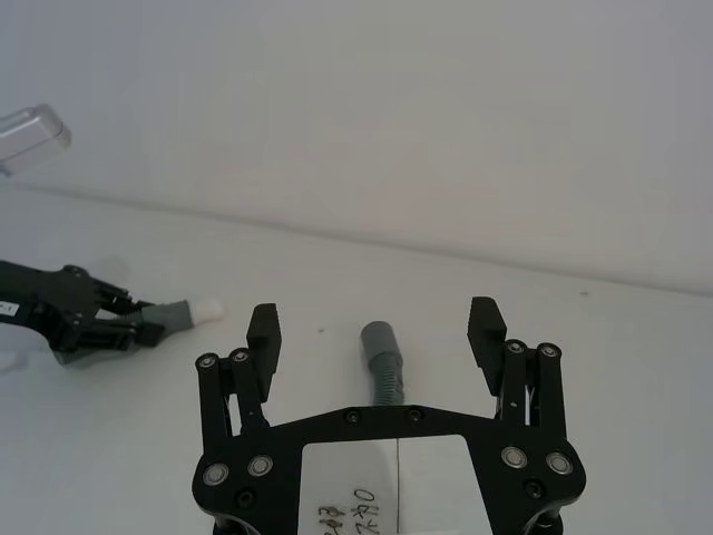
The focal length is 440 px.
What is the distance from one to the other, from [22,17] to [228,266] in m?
0.314

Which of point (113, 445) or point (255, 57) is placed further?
point (255, 57)

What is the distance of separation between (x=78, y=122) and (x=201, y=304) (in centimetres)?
28.2

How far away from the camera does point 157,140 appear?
47.3cm

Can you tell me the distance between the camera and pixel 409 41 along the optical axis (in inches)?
14.31

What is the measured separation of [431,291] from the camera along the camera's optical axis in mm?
425

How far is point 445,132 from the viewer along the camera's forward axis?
0.401 m

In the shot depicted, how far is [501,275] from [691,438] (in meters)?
0.204

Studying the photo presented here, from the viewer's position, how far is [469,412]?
0.314m

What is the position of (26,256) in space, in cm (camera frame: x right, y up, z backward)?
(-34.1, 1.1, -44.5)

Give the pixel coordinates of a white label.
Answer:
(373, 490)

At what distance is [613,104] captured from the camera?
0.359m

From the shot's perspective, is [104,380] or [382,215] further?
[382,215]

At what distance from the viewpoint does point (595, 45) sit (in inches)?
13.31

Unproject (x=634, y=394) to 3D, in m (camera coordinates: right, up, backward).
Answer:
(0.213, -0.098, -0.334)

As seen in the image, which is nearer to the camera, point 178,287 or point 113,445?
point 113,445

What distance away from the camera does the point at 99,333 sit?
31.3 cm

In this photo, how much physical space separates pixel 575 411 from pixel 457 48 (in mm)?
299
